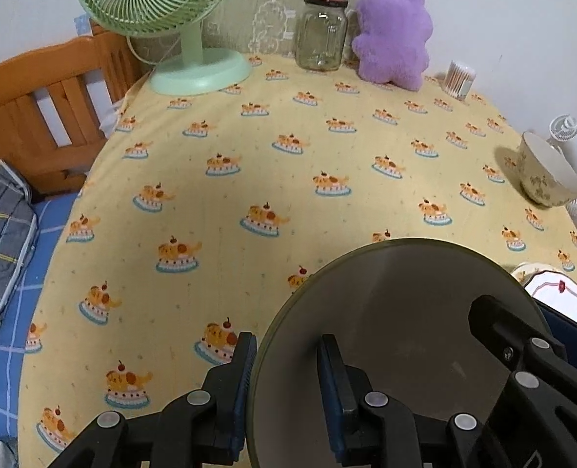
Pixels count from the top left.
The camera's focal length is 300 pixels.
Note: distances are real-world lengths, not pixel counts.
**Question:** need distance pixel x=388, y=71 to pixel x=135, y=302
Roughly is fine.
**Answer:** 50cm

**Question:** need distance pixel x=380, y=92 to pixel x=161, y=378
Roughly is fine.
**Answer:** 50cm

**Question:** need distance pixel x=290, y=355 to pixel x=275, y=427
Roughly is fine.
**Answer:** 3cm

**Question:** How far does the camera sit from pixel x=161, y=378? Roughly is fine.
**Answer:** 18cm

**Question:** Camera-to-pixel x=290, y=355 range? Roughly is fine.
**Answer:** 10cm

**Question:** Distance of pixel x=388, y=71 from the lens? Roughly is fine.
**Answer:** 44cm

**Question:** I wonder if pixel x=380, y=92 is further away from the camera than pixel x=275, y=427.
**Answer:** Yes

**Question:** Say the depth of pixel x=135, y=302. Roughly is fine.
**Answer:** 22cm

